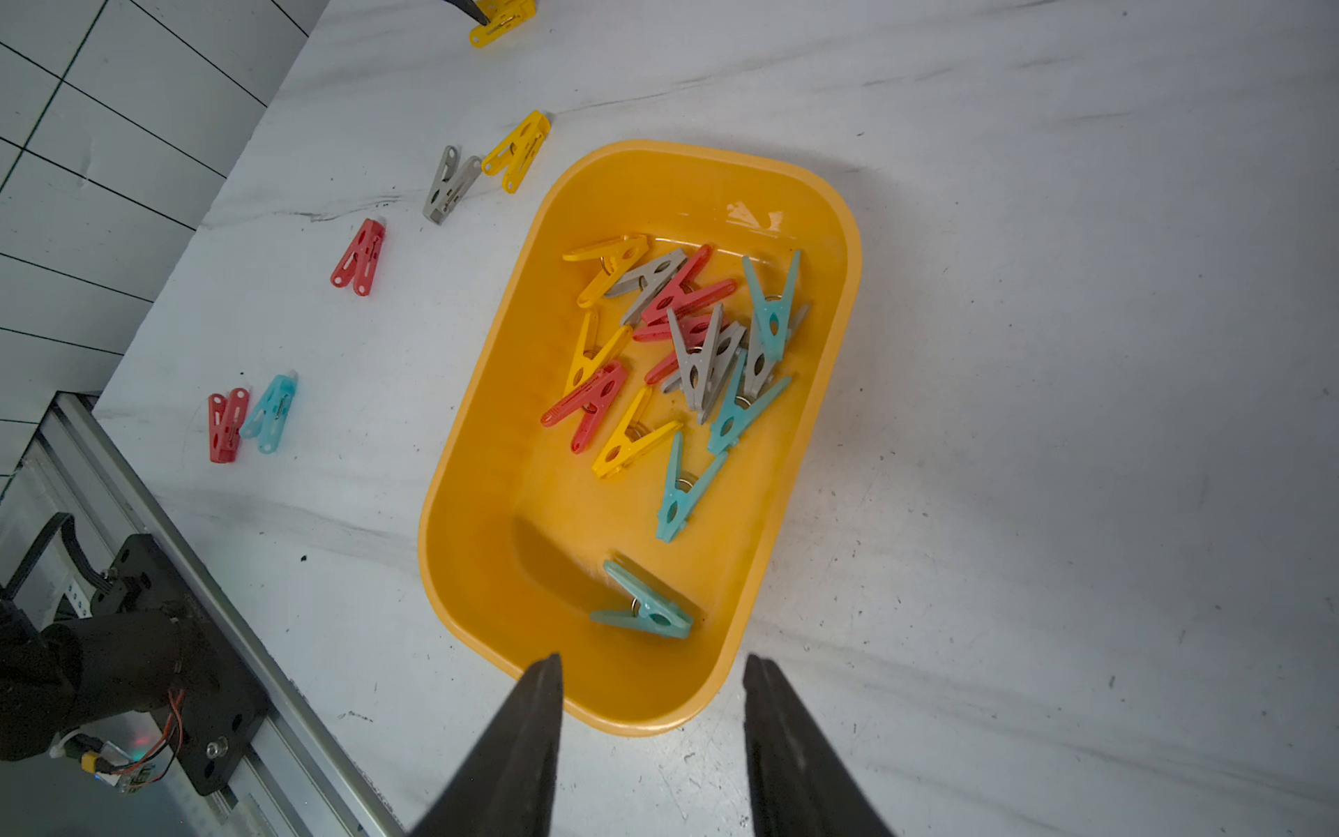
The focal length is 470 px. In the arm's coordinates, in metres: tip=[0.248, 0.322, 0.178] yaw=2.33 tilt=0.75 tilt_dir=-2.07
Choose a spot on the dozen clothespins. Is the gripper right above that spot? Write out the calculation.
Dozen clothespins: pixel (694, 341)
Spot straight below the gripper: (725, 616)
Error right in the picture ≈ -0.020 m
Error up in the picture ≈ 0.130 m
Picture right, in the arm's axes = (cos(yaw), sin(yaw)) = (cos(2.33), sin(2.33)) = (-0.688, 0.725)
Picture up, in the arm's axes = (-sin(yaw), cos(yaw)) = (-0.725, -0.688)
Move = error right × picture right + error up × picture up = -0.020 × (-0.688, 0.725) + 0.130 × (-0.725, -0.688) = (-0.080, -0.104) m
New position = tip + move = (0.248, 0.322) + (-0.080, -0.104) = (0.168, 0.218) m
Length of the move = √((-0.080)² + (-0.104)²) = 0.131 m
Lined up (within 0.02 m)? 0.131 ≥ 0.02, so no
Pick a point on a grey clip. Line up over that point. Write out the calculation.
Grey clip: pixel (450, 184)
Spot straight below the gripper: (725, 616)
Error right in the picture ≈ -0.206 m
Error up in the picture ≈ 0.270 m
Picture right, in the arm's axes = (cos(yaw), sin(yaw)) = (cos(2.33), sin(2.33)) = (-0.688, 0.725)
Picture up, in the arm's axes = (-sin(yaw), cos(yaw)) = (-0.725, -0.688)
Move = error right × picture right + error up × picture up = -0.206 × (-0.688, 0.725) + 0.270 × (-0.725, -0.688) = (-0.054, -0.335) m
New position = tip + move = (0.248, 0.322) + (-0.054, -0.335) = (0.194, -0.013) m
Length of the move = √((-0.054)² + (-0.335)²) = 0.339 m
Lined up to begin with (within 0.02 m)? 0.339 ≥ 0.02, so no
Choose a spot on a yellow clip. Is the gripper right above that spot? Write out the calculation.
Yellow clip: pixel (516, 149)
Spot straight below the gripper: (725, 616)
Error right in the picture ≈ -0.150 m
Error up in the picture ≈ 0.285 m
Picture right, in the arm's axes = (cos(yaw), sin(yaw)) = (cos(2.33), sin(2.33)) = (-0.688, 0.725)
Picture up, in the arm's axes = (-sin(yaw), cos(yaw)) = (-0.725, -0.688)
Move = error right × picture right + error up × picture up = -0.150 × (-0.688, 0.725) + 0.285 × (-0.725, -0.688) = (-0.103, -0.305) m
New position = tip + move = (0.248, 0.322) + (-0.103, -0.305) = (0.145, 0.017) m
Length of the move = √((-0.103)² + (-0.305)²) = 0.322 m
Lined up (within 0.02 m)? 0.322 ≥ 0.02, so no
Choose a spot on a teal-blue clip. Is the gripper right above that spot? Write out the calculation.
Teal-blue clip: pixel (269, 413)
Spot straight below the gripper: (725, 616)
Error right in the picture ≈ -0.356 m
Error up in the picture ≈ 0.114 m
Picture right, in the arm's axes = (cos(yaw), sin(yaw)) = (cos(2.33), sin(2.33)) = (-0.688, 0.725)
Picture up, in the arm's axes = (-sin(yaw), cos(yaw)) = (-0.725, -0.688)
Move = error right × picture right + error up × picture up = -0.356 × (-0.688, 0.725) + 0.114 × (-0.725, -0.688) = (0.162, -0.337) m
New position = tip + move = (0.248, 0.322) + (0.162, -0.337) = (0.410, -0.015) m
Length of the move = √(0.162² + (-0.337)²) = 0.374 m
Lined up (within 0.02 m)? 0.374 ≥ 0.02, so no
